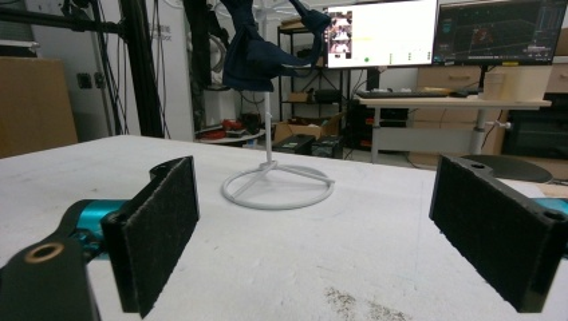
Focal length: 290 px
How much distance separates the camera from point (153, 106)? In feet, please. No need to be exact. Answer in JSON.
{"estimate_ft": 5}

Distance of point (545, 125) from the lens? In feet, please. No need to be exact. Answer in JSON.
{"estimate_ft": 7}

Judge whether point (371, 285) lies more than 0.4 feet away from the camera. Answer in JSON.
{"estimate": true}

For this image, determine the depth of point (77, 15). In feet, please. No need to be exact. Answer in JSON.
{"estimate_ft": 4}

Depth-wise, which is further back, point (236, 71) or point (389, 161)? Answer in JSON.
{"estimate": "point (389, 161)"}

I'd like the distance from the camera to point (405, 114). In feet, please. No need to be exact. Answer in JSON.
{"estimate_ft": 8}

